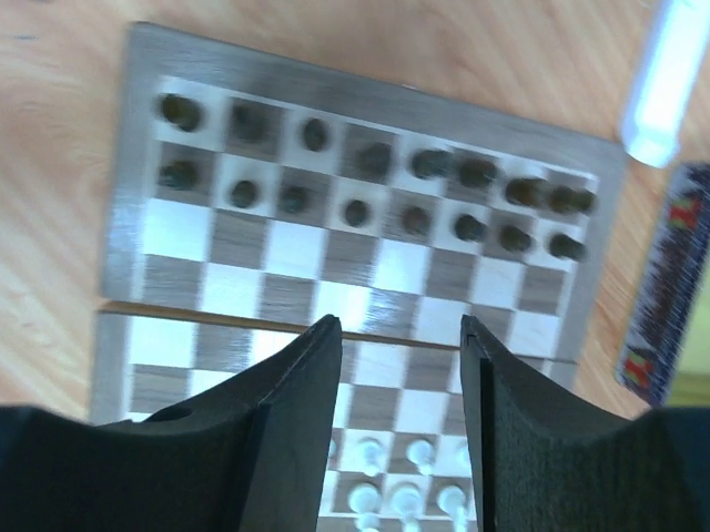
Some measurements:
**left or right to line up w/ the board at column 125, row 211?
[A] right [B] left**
B

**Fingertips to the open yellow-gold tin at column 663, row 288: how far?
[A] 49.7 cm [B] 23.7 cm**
B

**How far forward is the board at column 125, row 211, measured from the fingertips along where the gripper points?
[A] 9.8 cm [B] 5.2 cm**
A

